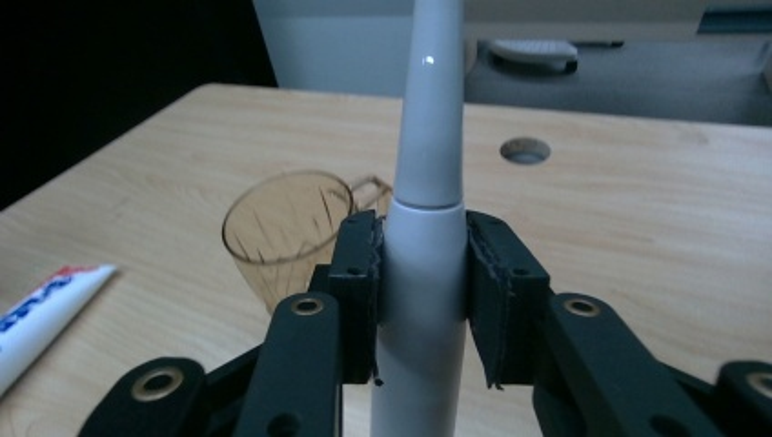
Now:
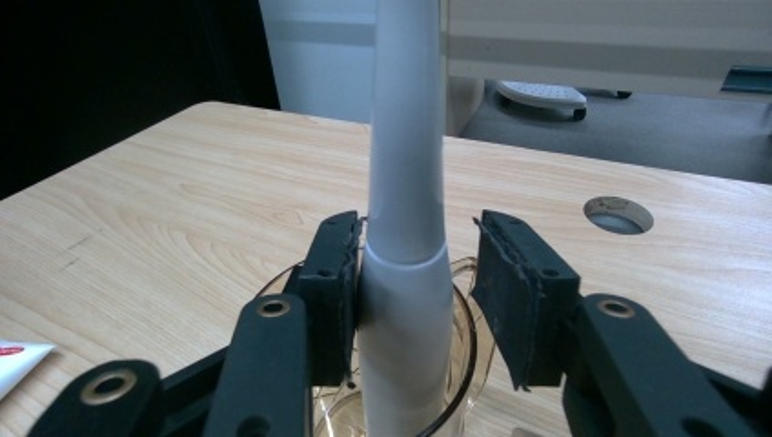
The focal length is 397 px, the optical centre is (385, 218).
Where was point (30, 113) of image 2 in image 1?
[55, 107]
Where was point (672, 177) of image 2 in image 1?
[580, 118]
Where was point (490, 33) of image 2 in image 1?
out of view
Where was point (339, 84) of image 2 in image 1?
[333, 56]
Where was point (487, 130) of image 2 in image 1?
[479, 90]
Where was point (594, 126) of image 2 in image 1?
[585, 77]
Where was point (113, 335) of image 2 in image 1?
[155, 259]
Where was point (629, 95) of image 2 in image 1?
[621, 44]
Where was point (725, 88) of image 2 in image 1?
[701, 30]
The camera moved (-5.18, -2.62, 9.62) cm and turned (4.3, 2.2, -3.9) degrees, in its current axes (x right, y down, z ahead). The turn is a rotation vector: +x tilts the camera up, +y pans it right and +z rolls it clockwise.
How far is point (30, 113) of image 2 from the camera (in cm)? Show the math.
Match in image 1: (55, 107)
Lens distortion: small
Without the rotation = (55, 107) rotated by (-4.3, -2.2, 3.9) degrees = (43, 113)
Parallax in x = 43 - 30 = 13 px
Pixels from centre = 43 - 385 = -342 px
Depth = (focal length * move right - pixels from centre * move ahead) / parallax = (397 * (-5.18) - (-342) * 9.62) / 13 = (-2056.46 - (-3290.04)) / 13 = 1233.58 / 13 = 94.9 cm
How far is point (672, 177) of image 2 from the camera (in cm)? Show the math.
Match in image 1: (580, 118)
Lens distortion: small
Without the rotation = (580, 118) rotated by (-4.3, -2.2, 3.9) degrees = (564, 163)
Parallax in x = 564 - 672 = -108 px
Pixels from centre = 564 - 385 = 179 px
Depth = (focal length * move right - pixels from centre * move ahead) / parallax = (397 * (-5.18) - 179 * 9.62) / (-108) = (-2056.46 - 1721.98) / (-108) = -3778.44 / (-108) = 35.0 cm
